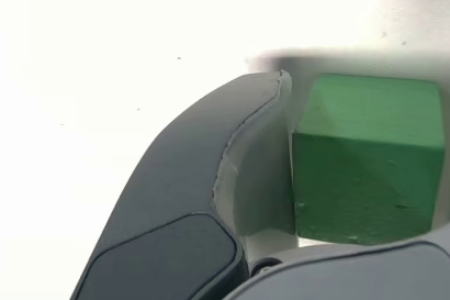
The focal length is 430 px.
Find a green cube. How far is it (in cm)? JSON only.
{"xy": [368, 136], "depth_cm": 11.5}
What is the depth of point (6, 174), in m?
0.224
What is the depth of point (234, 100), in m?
0.104
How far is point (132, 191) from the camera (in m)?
0.081
